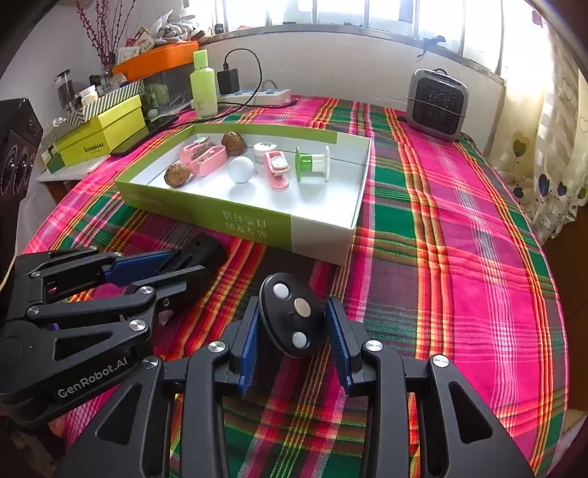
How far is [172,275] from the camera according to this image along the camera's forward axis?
0.370 feet

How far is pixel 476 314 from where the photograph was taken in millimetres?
119

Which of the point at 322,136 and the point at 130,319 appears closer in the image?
the point at 130,319

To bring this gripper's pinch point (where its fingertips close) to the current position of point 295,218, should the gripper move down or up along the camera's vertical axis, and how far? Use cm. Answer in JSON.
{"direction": "up", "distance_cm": 5.3}

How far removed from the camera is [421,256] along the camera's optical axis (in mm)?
155

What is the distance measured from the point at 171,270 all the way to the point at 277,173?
0.137 m

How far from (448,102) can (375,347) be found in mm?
439

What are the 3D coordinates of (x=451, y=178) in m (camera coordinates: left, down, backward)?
(-0.212, -0.092, -0.236)

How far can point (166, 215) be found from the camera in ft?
0.606

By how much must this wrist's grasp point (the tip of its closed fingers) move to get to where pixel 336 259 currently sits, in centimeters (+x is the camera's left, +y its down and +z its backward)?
(-2.8, -2.9, -1.8)

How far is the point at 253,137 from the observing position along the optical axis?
25.6cm

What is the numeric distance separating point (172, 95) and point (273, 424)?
76.2cm

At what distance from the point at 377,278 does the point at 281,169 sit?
0.123 m

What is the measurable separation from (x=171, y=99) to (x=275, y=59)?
32.9cm

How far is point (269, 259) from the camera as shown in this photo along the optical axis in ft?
0.517

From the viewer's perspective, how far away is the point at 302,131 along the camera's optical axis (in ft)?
0.763

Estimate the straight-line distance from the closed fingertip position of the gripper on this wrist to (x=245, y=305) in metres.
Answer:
0.030

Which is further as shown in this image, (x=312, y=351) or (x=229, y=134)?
(x=229, y=134)

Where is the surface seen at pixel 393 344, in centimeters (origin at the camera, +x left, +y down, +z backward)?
(-5.9, 5.7, -11.5)

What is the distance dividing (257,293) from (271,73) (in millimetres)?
667

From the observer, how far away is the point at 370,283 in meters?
0.143

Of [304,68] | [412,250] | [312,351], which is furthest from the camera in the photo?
[304,68]

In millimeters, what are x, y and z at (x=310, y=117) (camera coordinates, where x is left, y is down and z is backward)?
(-34, -234, -360)

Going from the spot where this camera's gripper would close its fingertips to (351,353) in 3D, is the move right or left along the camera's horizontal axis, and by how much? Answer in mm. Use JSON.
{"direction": "right", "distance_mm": 20}

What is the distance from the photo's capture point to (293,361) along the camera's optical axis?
0.368 feet

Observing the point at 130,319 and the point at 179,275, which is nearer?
the point at 130,319

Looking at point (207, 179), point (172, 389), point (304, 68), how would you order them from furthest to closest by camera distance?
point (304, 68) > point (207, 179) > point (172, 389)
